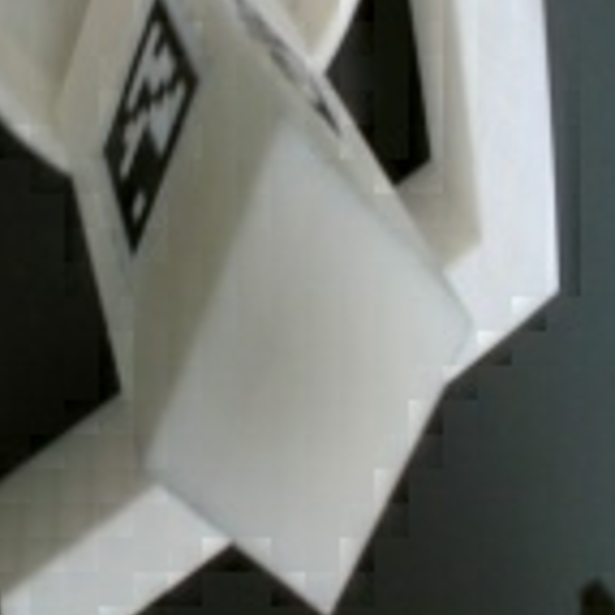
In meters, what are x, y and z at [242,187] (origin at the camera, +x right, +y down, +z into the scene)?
(-0.008, -0.009, 0.087)

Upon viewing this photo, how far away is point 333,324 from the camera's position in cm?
9.4

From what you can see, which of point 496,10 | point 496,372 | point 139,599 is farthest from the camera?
point 496,372

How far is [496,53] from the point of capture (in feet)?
0.531

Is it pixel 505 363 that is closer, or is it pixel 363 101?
pixel 363 101

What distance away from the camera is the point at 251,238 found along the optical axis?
0.087 meters

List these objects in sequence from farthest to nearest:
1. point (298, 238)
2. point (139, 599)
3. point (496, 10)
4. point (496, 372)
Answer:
point (496, 372), point (139, 599), point (496, 10), point (298, 238)

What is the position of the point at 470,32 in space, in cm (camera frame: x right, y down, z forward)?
(3.7, -3.5, 15.8)

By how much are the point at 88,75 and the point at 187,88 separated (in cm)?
3.6

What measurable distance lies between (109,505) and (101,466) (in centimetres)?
1.1

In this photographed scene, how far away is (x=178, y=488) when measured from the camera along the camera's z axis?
0.095 metres

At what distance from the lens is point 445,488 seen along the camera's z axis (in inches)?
9.54

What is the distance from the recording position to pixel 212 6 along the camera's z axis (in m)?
0.101

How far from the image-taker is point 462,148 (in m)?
0.175

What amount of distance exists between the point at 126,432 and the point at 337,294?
10.9cm

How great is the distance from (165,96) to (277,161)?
29mm

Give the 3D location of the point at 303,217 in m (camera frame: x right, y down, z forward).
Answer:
(-0.001, -0.007, 0.088)

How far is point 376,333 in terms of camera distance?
0.097 meters

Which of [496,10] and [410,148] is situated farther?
[410,148]

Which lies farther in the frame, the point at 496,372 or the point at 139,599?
the point at 496,372

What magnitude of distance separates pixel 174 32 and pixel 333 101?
3.2cm

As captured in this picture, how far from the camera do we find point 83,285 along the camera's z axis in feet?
0.599

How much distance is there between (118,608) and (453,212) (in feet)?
0.354
